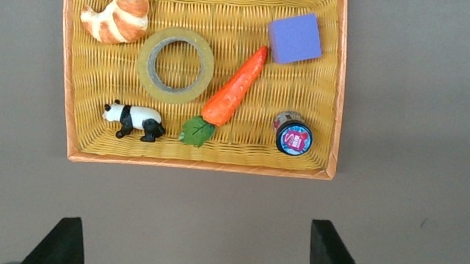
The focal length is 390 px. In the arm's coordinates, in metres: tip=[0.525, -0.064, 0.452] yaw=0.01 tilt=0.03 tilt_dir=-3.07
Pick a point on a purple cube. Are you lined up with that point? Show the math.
Purple cube: pixel (294, 36)
Going straight down, the gripper lands at: (222, 112)
Gap right in the picture ≈ 0.102 m
Gap up in the picture ≈ 0.109 m
Picture right, in the arm's axes = (cos(yaw), sin(yaw)) = (cos(0.01), sin(0.01)) = (1.000, 0.010)
Picture up, in the arm's axes = (-sin(yaw), cos(yaw)) = (-0.010, 1.000)
Move = gap right × picture right + gap up × picture up = 0.102 × (1.000, 0.010) + 0.109 × (-0.010, 1.000) = (0.101, 0.110) m
Target = tip + move = (0.525, -0.064) + (0.101, 0.110) = (0.626, 0.046) m
Distance to move = √(0.101² + 0.110²) = 0.149 m
Lined up (within 0.02 m)? 0.149 ≥ 0.02, so no
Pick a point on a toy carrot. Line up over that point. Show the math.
Toy carrot: pixel (219, 109)
Going straight down, the gripper lands at: (222, 112)
Gap right in the picture ≈ -0.004 m
Gap up in the picture ≈ 0.005 m
Picture right, in the arm's axes = (cos(yaw), sin(yaw)) = (cos(0.01), sin(0.01)) = (1.000, 0.010)
Picture up, in the arm's axes = (-sin(yaw), cos(yaw)) = (-0.010, 1.000)
Move = gap right × picture right + gap up × picture up = -0.004 × (1.000, 0.010) + 0.005 × (-0.010, 1.000) = (-0.004, 0.005) m
Target = tip + move = (0.525, -0.064) + (-0.004, 0.005) = (0.521, -0.059) m
Distance to move = √((-0.004)² + 0.005²) = 0.006 m
Already lined up (within 0.02 m)? 0.006 < 0.02, so yes
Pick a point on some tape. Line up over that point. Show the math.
Tape: pixel (161, 39)
Going straight down, the gripper lands at: (222, 112)
Gap right in the picture ≈ -0.086 m
Gap up in the picture ≈ 0.109 m
Picture right, in the arm's axes = (cos(yaw), sin(yaw)) = (cos(0.01), sin(0.01)) = (1.000, 0.010)
Picture up, in the arm's axes = (-sin(yaw), cos(yaw)) = (-0.010, 1.000)
Move = gap right × picture right + gap up × picture up = -0.086 × (1.000, 0.010) + 0.109 × (-0.010, 1.000) = (-0.087, 0.108) m
Target = tip + move = (0.525, -0.064) + (-0.087, 0.108) = (0.438, 0.044) m
Distance to move = √((-0.087)² + 0.108²) = 0.139 m
Already lined up (within 0.02 m)? 0.139 ≥ 0.02, so no
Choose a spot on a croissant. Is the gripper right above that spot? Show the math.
Croissant: pixel (123, 21)
Going straight down, the gripper lands at: (222, 112)
Gap right in the picture ≈ -0.140 m
Gap up in the picture ≈ 0.136 m
Picture right, in the arm's axes = (cos(yaw), sin(yaw)) = (cos(0.01), sin(0.01)) = (1.000, 0.010)
Picture up, in the arm's axes = (-sin(yaw), cos(yaw)) = (-0.010, 1.000)
Move = gap right × picture right + gap up × picture up = -0.140 × (1.000, 0.010) + 0.136 × (-0.010, 1.000) = (-0.141, 0.135) m
Target = tip + move = (0.525, -0.064) + (-0.141, 0.135) = (0.384, 0.071) m
Distance to move = √((-0.141)² + 0.135²) = 0.195 m
Lined up (within 0.02 m)? 0.195 ≥ 0.02, so no
